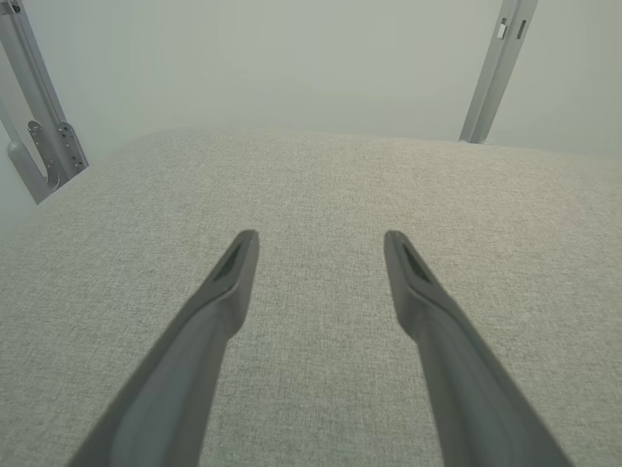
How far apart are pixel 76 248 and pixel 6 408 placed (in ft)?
0.365

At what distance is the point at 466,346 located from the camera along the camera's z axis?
0.069 m

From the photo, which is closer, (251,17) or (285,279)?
(285,279)

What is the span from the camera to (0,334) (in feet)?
0.576

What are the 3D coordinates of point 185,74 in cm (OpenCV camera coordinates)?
(-25.3, -32.2, 63.2)

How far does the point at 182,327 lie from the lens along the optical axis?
0.237 feet

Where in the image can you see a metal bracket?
[36, 135]

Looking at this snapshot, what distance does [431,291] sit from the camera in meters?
0.083

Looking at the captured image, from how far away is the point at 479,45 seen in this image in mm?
585

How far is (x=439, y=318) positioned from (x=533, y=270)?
0.191 metres

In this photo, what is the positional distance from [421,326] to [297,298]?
12.3 centimetres

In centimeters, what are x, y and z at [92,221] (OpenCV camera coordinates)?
(-17.6, -0.9, 25.3)

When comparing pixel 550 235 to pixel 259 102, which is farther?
pixel 259 102

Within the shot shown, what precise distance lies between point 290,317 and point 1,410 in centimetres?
14.9

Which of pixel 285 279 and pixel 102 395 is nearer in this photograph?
pixel 102 395

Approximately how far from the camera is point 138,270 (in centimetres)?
21.3

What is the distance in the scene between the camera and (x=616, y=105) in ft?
2.146

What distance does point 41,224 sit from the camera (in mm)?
251
